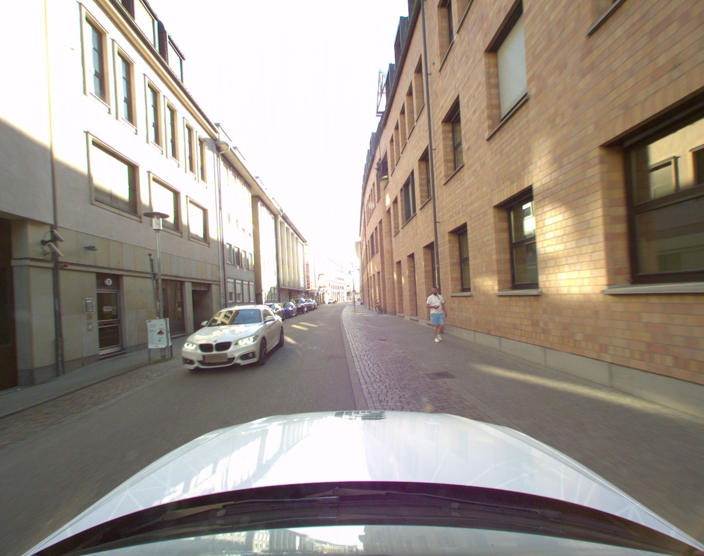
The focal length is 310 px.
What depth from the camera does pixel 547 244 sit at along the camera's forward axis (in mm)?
5650

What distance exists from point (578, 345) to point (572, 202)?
2301mm

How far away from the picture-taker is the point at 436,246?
11.2 metres

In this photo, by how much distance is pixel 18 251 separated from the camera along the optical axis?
7.90 meters

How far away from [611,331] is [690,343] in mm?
974

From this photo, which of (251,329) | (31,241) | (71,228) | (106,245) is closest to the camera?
(251,329)

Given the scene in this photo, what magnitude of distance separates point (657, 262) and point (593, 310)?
1022 mm

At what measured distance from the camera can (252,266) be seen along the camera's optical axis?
2683cm

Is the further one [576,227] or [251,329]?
[251,329]

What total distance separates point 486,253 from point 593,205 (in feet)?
10.7

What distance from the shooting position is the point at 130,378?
7.06m

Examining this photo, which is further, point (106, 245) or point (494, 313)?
point (106, 245)

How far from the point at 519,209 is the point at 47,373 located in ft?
42.0

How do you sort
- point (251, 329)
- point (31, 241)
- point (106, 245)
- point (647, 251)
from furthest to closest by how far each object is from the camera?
point (106, 245), point (31, 241), point (251, 329), point (647, 251)

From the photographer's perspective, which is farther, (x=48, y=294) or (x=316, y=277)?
(x=316, y=277)

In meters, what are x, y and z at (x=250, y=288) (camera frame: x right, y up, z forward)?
(-8.36, -0.88, 25.75)

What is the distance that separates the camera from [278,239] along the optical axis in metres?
37.2

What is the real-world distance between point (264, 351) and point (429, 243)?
825cm

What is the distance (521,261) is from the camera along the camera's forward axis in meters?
7.52

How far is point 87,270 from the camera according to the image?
9.55 m

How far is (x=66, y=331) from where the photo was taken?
868 centimetres

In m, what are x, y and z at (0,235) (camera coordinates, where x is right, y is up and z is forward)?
(-8.51, 1.00, 7.68)

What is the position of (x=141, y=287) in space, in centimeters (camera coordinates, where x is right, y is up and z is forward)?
(-814, -39, 1209)
